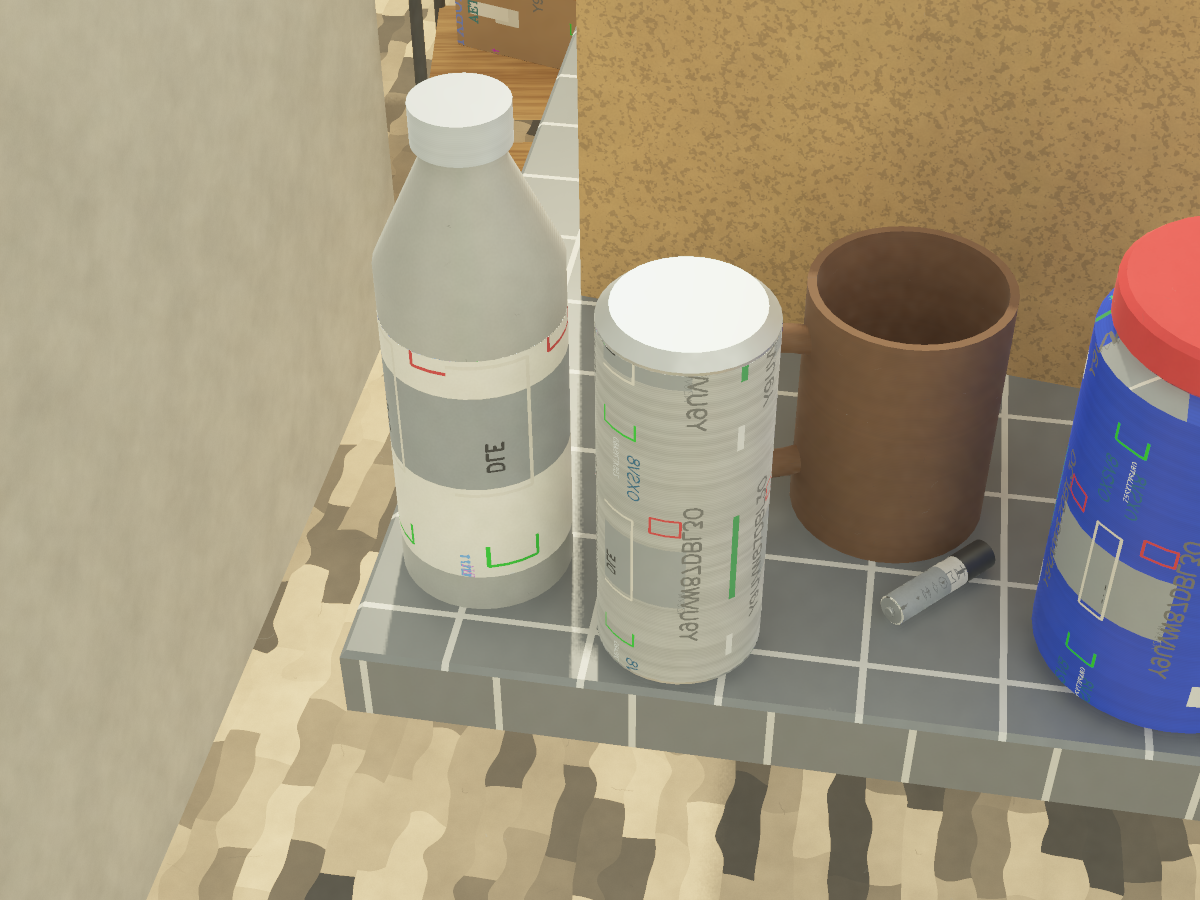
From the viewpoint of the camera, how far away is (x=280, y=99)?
1492mm

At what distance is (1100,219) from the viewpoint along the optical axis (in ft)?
2.098

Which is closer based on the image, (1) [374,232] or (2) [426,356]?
(2) [426,356]

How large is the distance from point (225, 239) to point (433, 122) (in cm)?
93.4

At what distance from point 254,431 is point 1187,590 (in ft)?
3.615

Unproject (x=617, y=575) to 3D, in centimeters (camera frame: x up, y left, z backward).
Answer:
(-3.8, -0.5, -55.3)

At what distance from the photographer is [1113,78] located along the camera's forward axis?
1.983 ft

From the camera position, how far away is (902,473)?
0.591 metres

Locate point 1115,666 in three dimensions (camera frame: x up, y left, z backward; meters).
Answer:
(-0.065, -0.156, -0.547)

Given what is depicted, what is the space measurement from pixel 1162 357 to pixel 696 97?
0.772 feet

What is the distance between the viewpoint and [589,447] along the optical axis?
2.180 ft

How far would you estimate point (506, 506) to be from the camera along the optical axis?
0.574 m

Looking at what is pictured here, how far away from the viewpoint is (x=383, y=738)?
4.920ft

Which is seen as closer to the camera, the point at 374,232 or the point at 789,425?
the point at 789,425

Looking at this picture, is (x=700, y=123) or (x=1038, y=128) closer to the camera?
(x=1038, y=128)

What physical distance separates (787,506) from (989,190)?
0.440 feet

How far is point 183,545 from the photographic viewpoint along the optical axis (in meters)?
1.380
